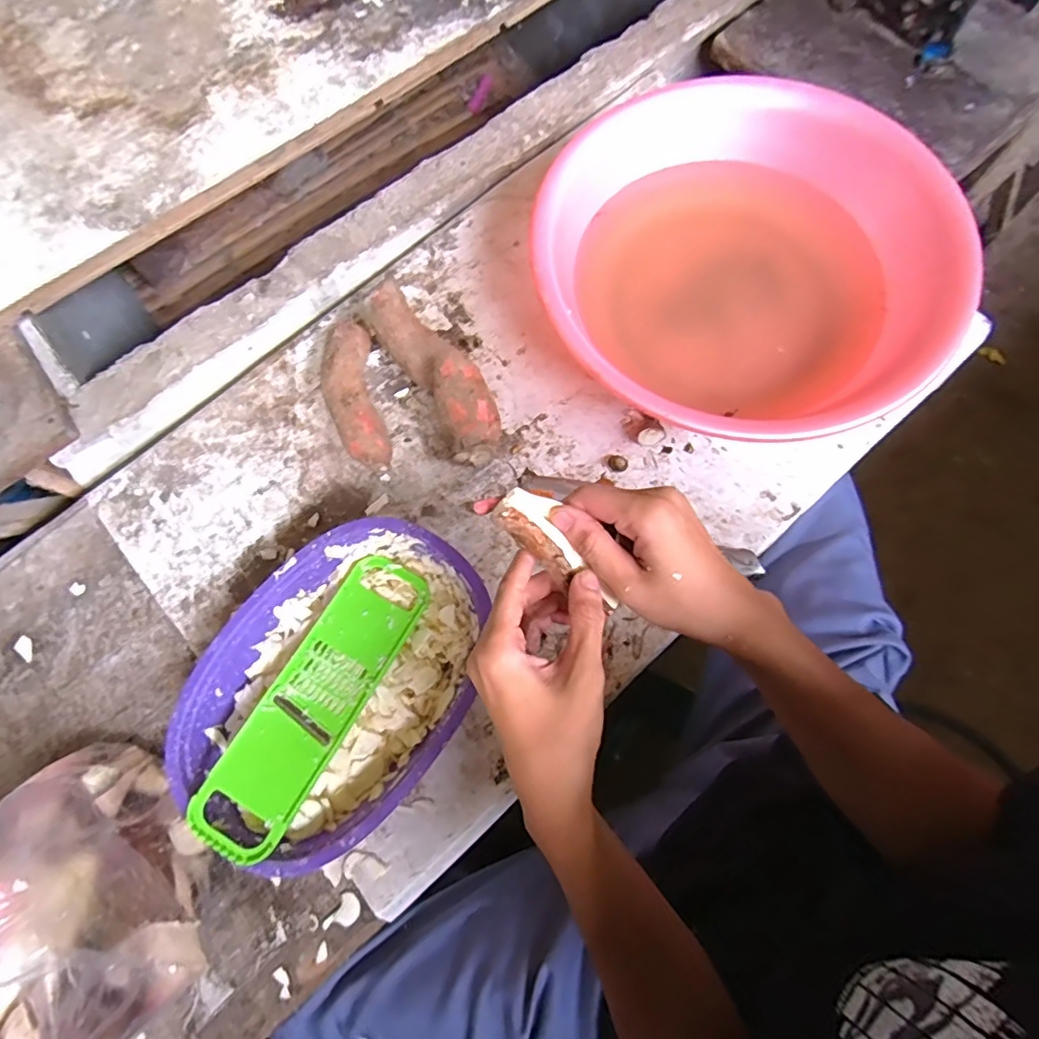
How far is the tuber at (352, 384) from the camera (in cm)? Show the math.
Endpoints: (338, 321), (367, 466)
Physical span ≈ 16.4 cm
Span in the image = √((367 − 338)² + (466 − 321)²) = 148 px
Focal length ≈ 560 px
Depth = focal length × physical span ÷ span in the image = 560 × 16.4 ÷ 148 = 62.1 cm
